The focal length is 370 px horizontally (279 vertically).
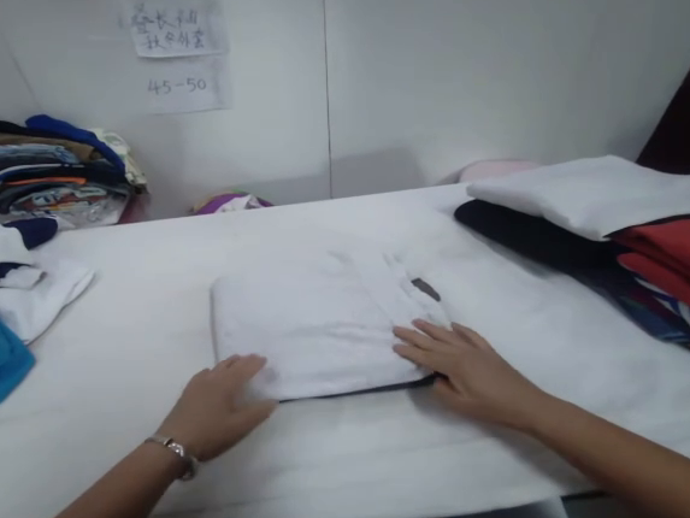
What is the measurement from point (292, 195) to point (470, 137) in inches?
32.98

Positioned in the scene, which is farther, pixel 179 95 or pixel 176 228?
pixel 179 95

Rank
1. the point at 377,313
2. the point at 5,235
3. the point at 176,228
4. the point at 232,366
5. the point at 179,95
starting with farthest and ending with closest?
the point at 179,95 > the point at 176,228 > the point at 5,235 > the point at 377,313 > the point at 232,366

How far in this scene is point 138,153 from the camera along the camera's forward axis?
126.1cm

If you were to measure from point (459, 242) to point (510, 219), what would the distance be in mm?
142

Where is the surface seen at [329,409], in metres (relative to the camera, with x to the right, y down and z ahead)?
(-0.020, 0.226, 0.431)

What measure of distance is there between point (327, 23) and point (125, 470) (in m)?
1.605

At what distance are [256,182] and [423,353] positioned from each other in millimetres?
1271

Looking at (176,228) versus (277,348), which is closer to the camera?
(277,348)

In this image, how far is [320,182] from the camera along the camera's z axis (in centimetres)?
167.1

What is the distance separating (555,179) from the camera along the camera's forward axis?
0.686m

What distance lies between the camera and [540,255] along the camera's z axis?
753 mm

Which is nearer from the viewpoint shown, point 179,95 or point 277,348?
point 277,348

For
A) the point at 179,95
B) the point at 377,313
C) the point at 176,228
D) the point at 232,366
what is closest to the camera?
the point at 232,366

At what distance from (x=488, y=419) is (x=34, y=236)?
39.21 inches

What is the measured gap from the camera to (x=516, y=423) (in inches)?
15.02

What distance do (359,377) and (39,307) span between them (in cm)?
53.8

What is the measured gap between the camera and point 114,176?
3.531ft

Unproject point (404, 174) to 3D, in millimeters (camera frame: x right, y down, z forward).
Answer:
(264, -523, 1836)

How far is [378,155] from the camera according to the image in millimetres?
1695

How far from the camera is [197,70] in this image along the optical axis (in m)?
1.189

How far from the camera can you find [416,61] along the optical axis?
145.2cm

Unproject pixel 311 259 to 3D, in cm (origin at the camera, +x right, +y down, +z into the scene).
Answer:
(-6.1, 0.0, 65.1)
